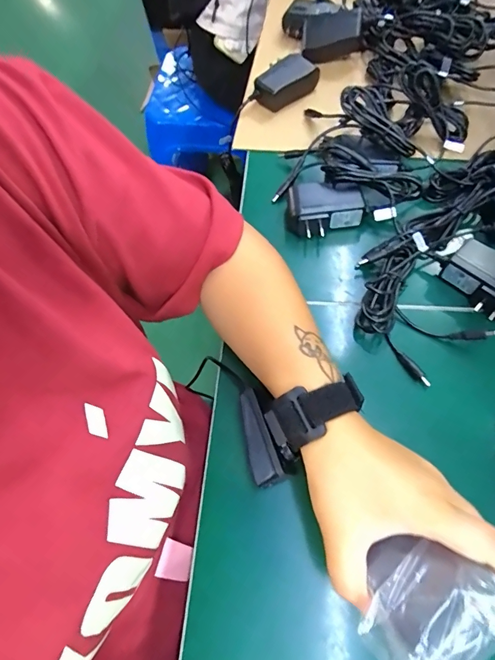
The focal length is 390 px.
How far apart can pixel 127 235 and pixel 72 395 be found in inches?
3.98

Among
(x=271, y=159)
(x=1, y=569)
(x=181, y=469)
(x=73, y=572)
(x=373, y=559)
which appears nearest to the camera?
(x=1, y=569)

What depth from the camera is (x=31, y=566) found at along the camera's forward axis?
0.621 ft

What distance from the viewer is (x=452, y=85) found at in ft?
1.458

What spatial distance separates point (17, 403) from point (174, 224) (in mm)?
145

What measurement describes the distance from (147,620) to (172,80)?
1079 millimetres

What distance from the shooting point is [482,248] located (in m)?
0.342

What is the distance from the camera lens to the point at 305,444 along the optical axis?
249 millimetres

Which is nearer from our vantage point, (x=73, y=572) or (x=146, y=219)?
(x=73, y=572)

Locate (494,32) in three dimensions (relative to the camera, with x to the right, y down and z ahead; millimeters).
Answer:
(267, -321, 426)

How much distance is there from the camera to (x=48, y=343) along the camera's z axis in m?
0.201

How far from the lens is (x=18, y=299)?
0.612 feet

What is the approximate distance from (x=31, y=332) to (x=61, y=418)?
0.050 m

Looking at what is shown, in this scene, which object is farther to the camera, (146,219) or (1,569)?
(146,219)

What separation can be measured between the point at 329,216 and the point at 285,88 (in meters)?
0.191

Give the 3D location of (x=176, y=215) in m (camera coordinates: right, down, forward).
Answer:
(-0.048, -0.077, 0.267)

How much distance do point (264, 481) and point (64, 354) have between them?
159 millimetres

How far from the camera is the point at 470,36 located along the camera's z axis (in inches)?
16.45

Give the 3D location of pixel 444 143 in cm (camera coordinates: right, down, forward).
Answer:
(20.5, -19.3, 41.0)

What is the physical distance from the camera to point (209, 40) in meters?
0.779

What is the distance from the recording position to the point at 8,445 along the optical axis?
189 mm

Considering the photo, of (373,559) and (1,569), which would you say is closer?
(1,569)

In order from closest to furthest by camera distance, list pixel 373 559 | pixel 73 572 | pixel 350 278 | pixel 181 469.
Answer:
pixel 73 572
pixel 373 559
pixel 181 469
pixel 350 278
